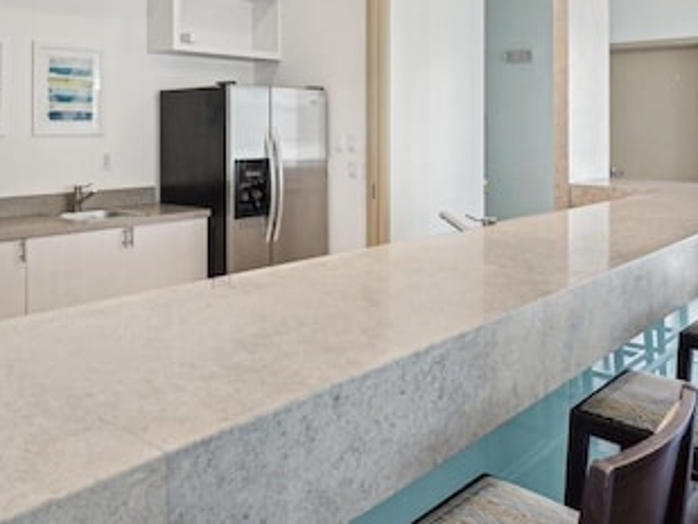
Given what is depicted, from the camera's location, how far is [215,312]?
1311 millimetres

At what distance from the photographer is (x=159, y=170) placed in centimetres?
570

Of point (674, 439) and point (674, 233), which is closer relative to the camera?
point (674, 439)

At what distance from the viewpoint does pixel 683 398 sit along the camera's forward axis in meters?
1.10

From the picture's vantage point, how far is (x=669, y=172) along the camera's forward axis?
20.4 ft

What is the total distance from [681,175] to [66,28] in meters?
4.90

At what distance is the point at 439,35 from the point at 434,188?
1.17 meters

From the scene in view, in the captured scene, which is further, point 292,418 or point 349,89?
point 349,89

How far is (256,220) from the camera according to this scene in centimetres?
529

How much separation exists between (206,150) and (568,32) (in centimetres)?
255

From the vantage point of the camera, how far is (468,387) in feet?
3.96

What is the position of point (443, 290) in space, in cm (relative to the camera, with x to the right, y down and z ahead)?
(19, 5, 148)

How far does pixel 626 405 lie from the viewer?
1830mm

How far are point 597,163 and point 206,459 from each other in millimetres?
4663

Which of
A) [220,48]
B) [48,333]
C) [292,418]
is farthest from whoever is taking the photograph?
[220,48]

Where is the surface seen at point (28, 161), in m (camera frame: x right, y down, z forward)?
(-2.11, -0.68, 4.98)

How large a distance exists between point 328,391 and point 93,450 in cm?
29

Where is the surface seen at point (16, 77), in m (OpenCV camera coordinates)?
(-2.15, -1.20, 4.84)

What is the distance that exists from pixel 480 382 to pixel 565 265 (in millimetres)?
616

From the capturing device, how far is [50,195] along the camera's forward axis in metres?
5.12

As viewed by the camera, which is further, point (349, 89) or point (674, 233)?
point (349, 89)

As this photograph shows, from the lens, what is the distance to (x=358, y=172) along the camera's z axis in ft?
18.0

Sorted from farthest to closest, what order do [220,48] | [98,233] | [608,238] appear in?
[220,48]
[98,233]
[608,238]
